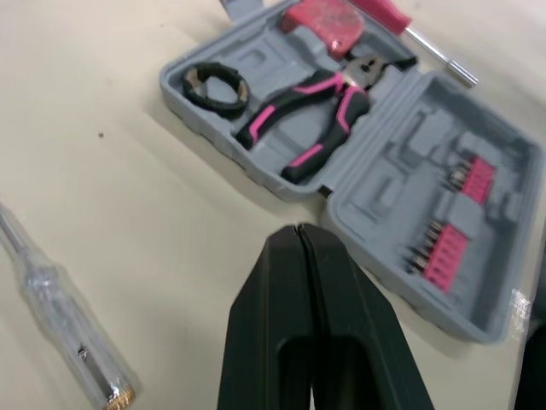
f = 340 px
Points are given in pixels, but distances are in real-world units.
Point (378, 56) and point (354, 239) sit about 18 centimetres from each other.
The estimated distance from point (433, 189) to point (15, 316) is 25 centimetres.
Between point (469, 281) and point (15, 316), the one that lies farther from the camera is point (469, 281).
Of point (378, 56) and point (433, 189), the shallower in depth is point (433, 189).
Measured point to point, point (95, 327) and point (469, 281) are 21 centimetres apart.
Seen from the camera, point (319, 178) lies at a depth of 20 centimetres.
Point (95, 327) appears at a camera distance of 15 centimetres.
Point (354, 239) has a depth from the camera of 18 centimetres.
